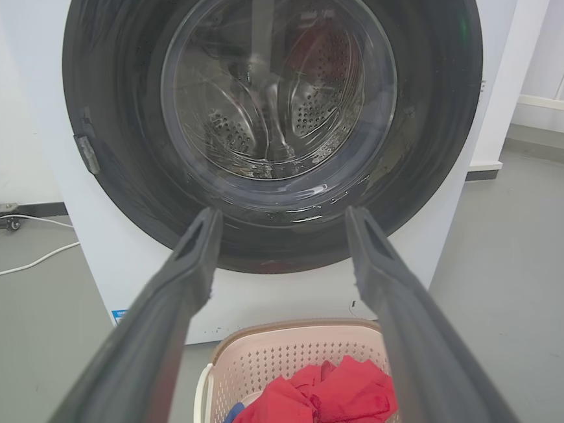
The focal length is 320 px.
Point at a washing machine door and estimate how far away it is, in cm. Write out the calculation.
Pixel: (109, 135)
Edges: (70, 123), (470, 123)
Size in pixels = 470 − 70 = 400 px
Physical size ≈ 49.2 cm
Distance = focal length × physical size / size in pixels = 320 × 49.2 / 400 = 39.4 cm
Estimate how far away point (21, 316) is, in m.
0.724
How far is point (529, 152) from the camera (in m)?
1.572
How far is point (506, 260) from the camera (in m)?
0.888
